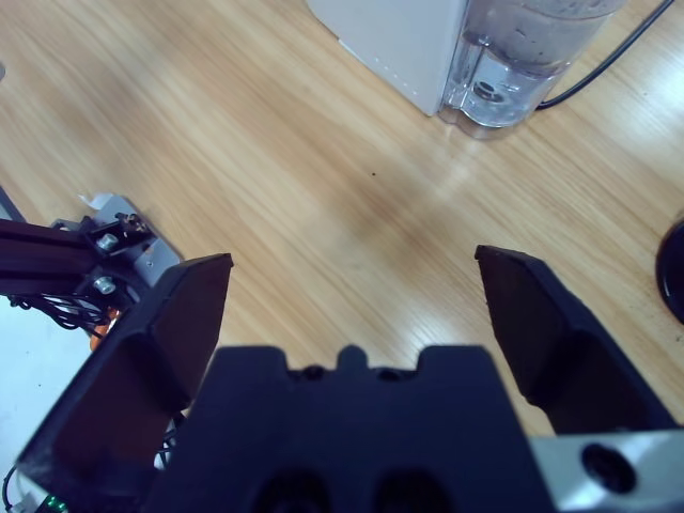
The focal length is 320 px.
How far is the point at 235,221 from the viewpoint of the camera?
322 millimetres

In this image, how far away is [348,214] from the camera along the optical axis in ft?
1.013

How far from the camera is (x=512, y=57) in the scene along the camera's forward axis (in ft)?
0.633

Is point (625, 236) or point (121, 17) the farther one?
point (121, 17)

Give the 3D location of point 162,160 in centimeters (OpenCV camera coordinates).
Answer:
(-20.0, -11.8, 33.6)

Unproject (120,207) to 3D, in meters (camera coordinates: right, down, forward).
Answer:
(-0.241, -0.067, 0.329)

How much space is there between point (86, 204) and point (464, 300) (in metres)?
0.411

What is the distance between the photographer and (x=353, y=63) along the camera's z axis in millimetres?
317

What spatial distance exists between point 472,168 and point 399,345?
0.590ft

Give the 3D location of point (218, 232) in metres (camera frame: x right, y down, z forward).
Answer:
(-0.135, -0.040, 0.324)

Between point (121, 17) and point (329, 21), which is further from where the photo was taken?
point (121, 17)

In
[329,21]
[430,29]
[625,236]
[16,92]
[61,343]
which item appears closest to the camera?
[430,29]

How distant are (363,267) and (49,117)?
410 mm

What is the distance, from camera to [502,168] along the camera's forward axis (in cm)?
29.4

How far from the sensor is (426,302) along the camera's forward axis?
0.295m

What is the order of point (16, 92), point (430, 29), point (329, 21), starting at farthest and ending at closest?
point (16, 92)
point (329, 21)
point (430, 29)

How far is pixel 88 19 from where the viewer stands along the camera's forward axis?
1.183 feet

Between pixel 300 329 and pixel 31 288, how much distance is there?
0.216m

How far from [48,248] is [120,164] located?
0.444 ft

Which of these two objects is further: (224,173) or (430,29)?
(224,173)

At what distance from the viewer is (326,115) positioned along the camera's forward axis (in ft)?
1.041

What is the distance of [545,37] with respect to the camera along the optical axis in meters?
0.169

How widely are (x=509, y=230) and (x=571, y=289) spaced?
74 mm
